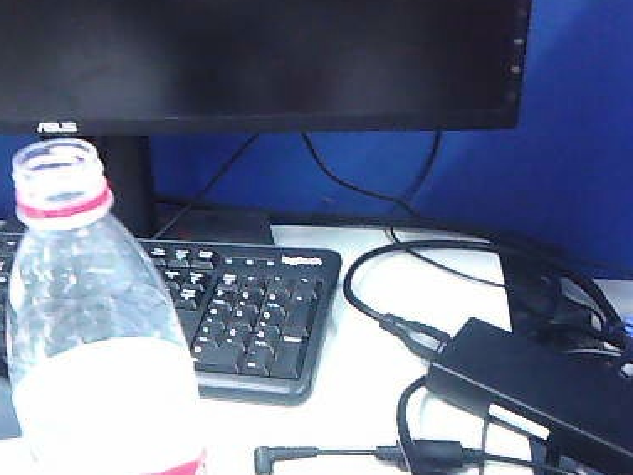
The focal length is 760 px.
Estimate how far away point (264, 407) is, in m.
0.486
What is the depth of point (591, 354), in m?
0.545
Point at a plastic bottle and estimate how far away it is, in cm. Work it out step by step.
Pixel: (98, 356)
Edge pixels: (10, 378), (181, 331)
Size in the image = sqrt((181 - 10)^2 + (378 - 331)^2) = 177 px
Real size: about 7.0 cm
Distance from the camera = focal length * real size / size in the image = 760 * 7.0 / 177 = 30.1 cm
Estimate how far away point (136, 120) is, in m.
0.532
